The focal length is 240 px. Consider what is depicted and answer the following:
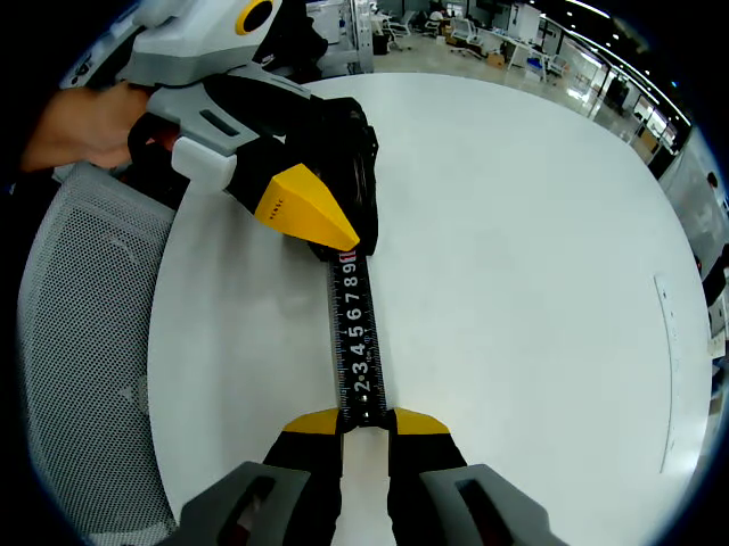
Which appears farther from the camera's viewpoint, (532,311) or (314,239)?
(532,311)

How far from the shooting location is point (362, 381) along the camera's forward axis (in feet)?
0.355

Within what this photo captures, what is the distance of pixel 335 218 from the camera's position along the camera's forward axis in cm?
10.5

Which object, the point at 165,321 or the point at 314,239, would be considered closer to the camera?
the point at 314,239

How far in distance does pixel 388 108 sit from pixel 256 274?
0.231 metres

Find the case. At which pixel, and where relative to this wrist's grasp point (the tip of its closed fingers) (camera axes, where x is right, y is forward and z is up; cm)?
(342,148), offset (-1.7, -1.4, 13.7)

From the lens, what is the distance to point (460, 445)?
0.367ft

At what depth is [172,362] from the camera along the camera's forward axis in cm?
14.0

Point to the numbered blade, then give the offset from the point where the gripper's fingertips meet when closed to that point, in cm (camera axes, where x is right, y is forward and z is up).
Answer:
[355,341], offset (-1.0, -1.0, 3.7)

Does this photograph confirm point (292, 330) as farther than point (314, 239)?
Yes

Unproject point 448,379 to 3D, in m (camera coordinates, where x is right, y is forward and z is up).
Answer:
(0.046, 0.126, -0.051)

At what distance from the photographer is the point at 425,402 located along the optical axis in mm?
123

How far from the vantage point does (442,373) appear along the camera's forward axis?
0.127 m

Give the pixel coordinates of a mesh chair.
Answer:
(91,341)

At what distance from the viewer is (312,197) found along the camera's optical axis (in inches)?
3.87

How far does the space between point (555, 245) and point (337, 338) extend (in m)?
0.179

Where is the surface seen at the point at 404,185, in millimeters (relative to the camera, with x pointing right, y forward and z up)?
(29, 174, 81)

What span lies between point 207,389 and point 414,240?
0.178 m

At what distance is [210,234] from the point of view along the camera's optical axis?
0.577 ft

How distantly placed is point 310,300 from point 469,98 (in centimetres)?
32.8
